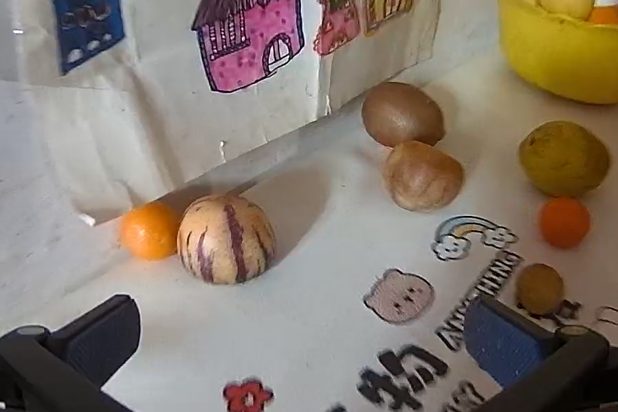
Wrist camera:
Query: is the yellow bowl at pixel (581, 60) closer to the camera than the striped melon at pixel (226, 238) or farther? select one please
[A] closer [B] farther
Result: B
Query: Compared with the yellow bowl at pixel (581, 60), is the striped melon on the right or the left in the picture?
[A] left [B] right
Result: A
Query: Does the striped melon have a width below 3 inches?
[A] No [B] Yes
Result: B
Query: Left or right: which way does the striped melon travel to reach the yellow-green fruit at pixel (562, 157) in this shot?
[A] right [B] left
Result: A
Query: With respect to the picture, does the yellow bowl at pixel (581, 60) head down or up to reach the striped melon?
[A] up [B] down
Result: B
Query: In image coordinates, must the yellow-green fruit at pixel (562, 157) move up or down to reach the striped melon?
[A] down [B] up
Result: A
